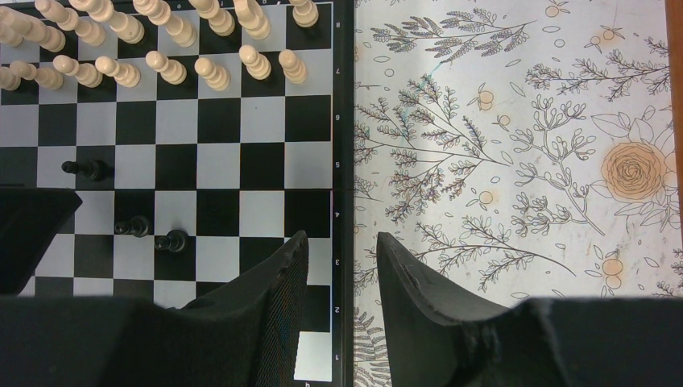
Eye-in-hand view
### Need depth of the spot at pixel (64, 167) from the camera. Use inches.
9.3 inches

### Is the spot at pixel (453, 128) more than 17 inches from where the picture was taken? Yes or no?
No

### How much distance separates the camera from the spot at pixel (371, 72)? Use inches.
9.8 inches

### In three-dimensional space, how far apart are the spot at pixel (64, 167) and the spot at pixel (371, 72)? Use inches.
8.8 inches

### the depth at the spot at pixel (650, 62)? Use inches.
9.1 inches

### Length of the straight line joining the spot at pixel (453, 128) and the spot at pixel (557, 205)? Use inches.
3.4 inches

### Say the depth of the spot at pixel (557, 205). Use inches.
9.2 inches

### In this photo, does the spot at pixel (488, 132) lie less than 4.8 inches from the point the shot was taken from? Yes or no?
No

